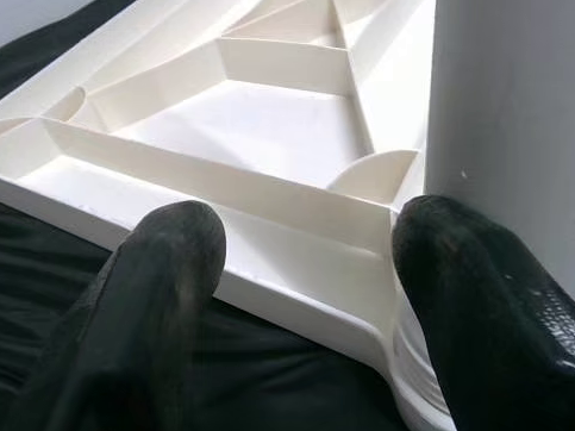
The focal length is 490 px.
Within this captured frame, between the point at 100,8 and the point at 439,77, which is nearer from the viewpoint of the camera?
the point at 439,77

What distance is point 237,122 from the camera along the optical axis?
0.272 metres

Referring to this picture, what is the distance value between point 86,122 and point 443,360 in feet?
0.868

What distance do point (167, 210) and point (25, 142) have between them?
228 millimetres

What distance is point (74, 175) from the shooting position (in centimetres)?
27.3

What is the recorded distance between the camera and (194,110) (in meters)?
0.291

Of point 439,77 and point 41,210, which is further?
point 41,210

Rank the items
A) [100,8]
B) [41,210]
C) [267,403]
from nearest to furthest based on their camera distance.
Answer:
[267,403] → [41,210] → [100,8]

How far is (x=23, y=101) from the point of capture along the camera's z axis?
0.282 metres

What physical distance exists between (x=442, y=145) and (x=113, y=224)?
0.163 metres

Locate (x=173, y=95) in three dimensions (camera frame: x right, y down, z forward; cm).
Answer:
(-7.2, -7.5, 29.8)

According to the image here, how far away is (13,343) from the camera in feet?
0.687

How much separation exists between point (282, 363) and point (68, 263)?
12.2cm

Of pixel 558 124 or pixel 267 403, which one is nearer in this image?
pixel 558 124

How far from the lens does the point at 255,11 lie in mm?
333

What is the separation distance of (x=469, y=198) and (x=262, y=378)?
0.113 meters

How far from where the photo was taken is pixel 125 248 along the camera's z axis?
0.250 feet

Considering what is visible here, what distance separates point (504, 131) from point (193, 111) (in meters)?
0.236

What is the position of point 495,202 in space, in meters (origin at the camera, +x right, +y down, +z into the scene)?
(0.037, -0.002, 0.088)

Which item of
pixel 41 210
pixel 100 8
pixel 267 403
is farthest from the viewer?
pixel 100 8

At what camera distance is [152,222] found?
0.085 meters

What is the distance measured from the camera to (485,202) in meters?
0.089

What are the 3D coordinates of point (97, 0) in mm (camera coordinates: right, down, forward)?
(-189, -213, 462)
